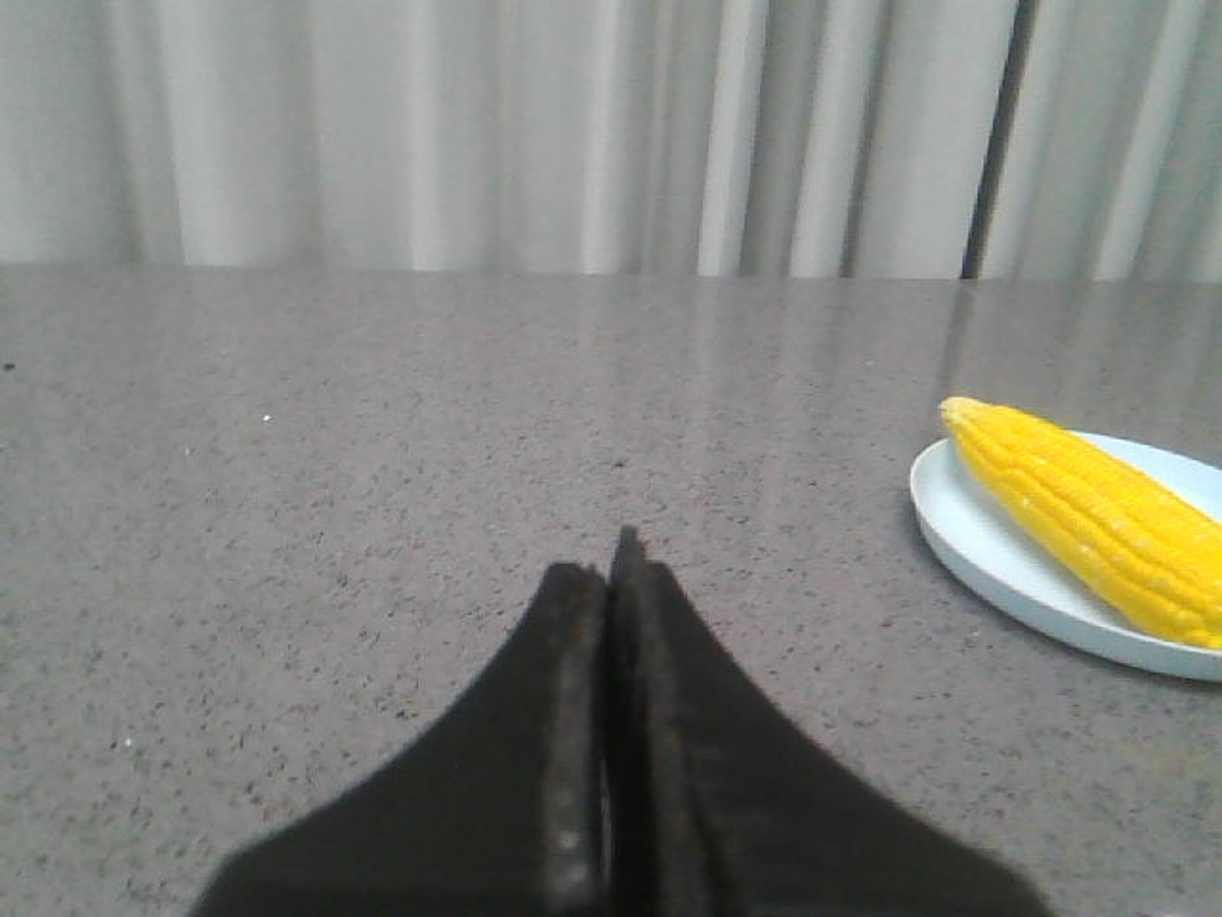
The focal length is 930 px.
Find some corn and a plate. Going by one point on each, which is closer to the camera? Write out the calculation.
Corn: at (1131, 539), depth ≈ 36.4 cm
Plate: at (982, 545), depth ≈ 41.9 cm
Compare the depths: 36.4 < 41.9
Closer: corn
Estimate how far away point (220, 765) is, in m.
0.286
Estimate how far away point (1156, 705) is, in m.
0.334
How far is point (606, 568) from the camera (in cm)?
39.1
